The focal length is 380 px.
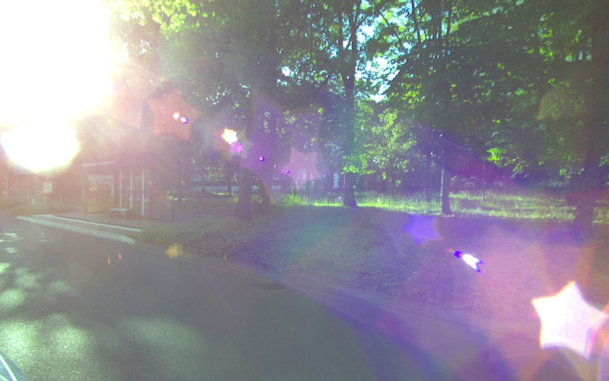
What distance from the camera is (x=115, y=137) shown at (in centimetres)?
2338

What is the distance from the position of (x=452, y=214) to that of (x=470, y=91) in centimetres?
762

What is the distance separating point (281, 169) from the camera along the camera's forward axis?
20.5 metres

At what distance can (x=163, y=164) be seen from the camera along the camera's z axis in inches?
930

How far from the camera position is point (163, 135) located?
23534 mm

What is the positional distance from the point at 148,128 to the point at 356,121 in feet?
49.7

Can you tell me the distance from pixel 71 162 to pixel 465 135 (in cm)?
3235

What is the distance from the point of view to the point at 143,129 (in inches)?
995

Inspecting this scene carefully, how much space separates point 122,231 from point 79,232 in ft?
6.29

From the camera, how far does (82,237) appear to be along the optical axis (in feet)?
45.3

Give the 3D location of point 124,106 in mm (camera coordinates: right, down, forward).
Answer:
(-9825, -4474, 20984)

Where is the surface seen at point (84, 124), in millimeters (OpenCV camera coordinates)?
(-14822, -4331, 26034)

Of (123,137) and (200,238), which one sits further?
(123,137)

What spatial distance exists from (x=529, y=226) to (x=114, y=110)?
2007cm

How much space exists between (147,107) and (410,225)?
729 inches

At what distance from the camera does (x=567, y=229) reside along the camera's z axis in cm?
973

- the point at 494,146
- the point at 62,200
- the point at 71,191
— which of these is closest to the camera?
the point at 494,146

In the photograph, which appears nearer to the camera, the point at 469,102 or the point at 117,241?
the point at 469,102

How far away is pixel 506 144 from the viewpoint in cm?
1348

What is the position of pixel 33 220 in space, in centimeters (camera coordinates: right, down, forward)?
(-1517, 164, 2179)

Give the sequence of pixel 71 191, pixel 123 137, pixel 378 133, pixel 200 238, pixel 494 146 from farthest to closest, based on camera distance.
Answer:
1. pixel 71 191
2. pixel 378 133
3. pixel 123 137
4. pixel 494 146
5. pixel 200 238

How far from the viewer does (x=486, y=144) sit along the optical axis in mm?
13098

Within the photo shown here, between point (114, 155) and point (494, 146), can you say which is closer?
point (494, 146)
